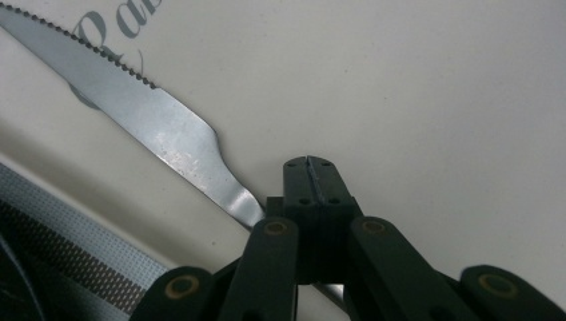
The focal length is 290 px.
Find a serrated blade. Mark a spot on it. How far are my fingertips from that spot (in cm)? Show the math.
Where the fingertips would meet: pixel (309, 177), depth ~ 11.2 cm
Serrated blade: pixel (143, 123), depth ~ 10.8 cm
Ahead = object depth - fingertip depth = 10.8 - 11.2 = -0.4 cm
Right of the fingertips ~ -6.3 cm
Down from the fingertips ~ -2.0 cm
Total distance = sqrt(ahead**2 + right**2 + down**2) = sqrt((-0.4)**2 + (-6.3)**2 + (-2.0)**2) = 6.6 cm
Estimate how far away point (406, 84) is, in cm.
11.6
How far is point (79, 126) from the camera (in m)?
0.108
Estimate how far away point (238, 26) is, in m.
0.112
